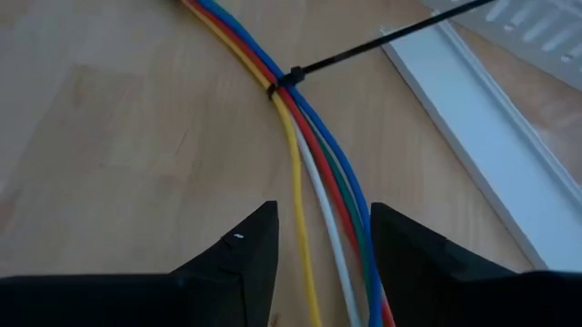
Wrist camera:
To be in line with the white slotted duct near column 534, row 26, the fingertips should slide 15.0 cm to the right.
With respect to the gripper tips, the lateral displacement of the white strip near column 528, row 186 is 13.3 cm to the right.
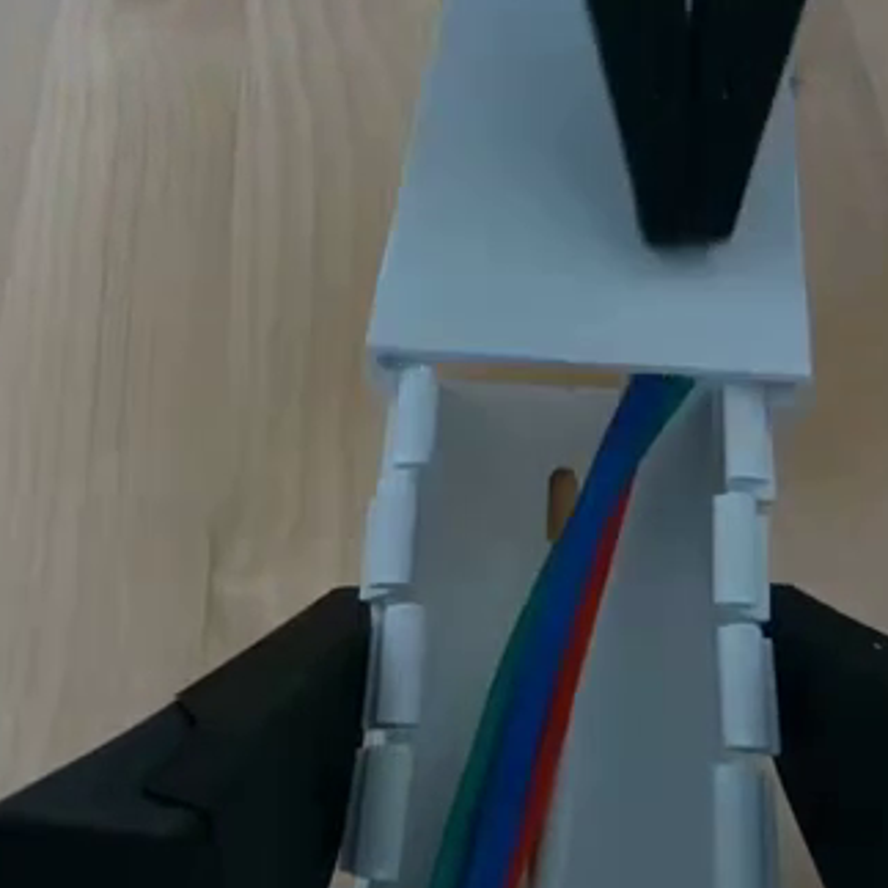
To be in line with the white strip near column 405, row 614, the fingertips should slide 1.9 cm to the left.
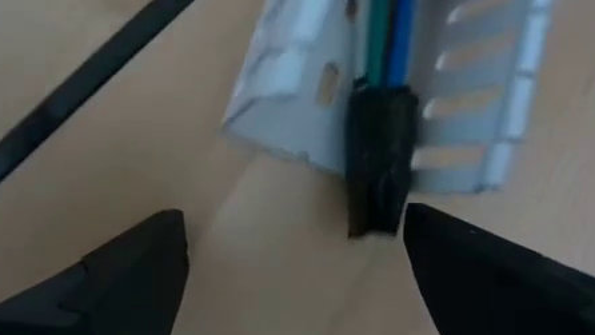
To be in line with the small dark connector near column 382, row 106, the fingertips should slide 1.9 cm to the right.
